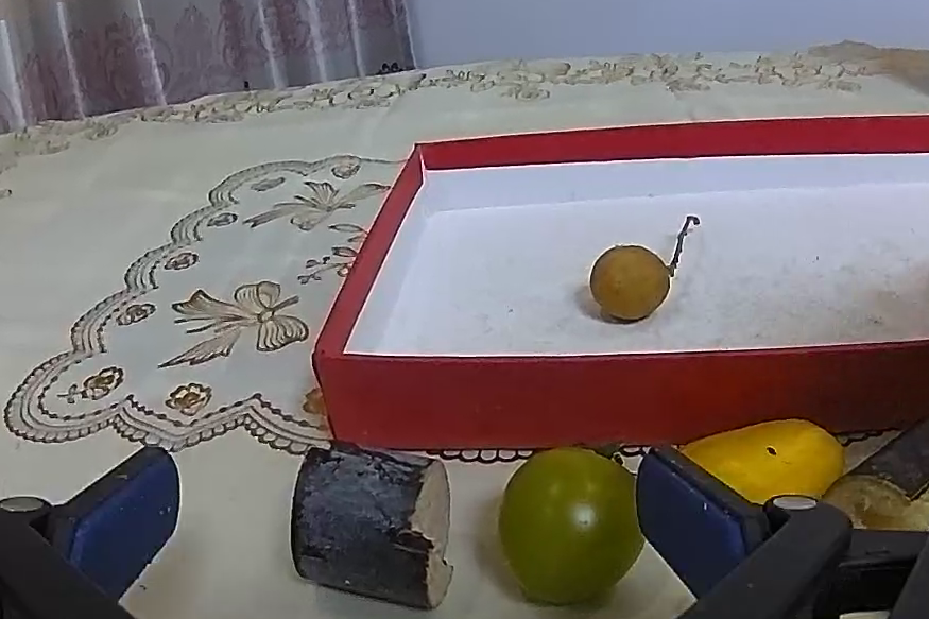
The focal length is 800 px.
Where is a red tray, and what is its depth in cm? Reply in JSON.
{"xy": [758, 384], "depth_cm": 19.5}
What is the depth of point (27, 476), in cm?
23.9
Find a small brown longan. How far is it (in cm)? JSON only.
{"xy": [626, 281], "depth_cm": 26.4}
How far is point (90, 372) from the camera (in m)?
0.297
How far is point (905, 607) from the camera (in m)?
0.065
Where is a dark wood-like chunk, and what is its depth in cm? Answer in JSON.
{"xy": [372, 527], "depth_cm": 16.7}
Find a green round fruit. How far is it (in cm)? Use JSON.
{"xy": [572, 527], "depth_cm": 16.3}
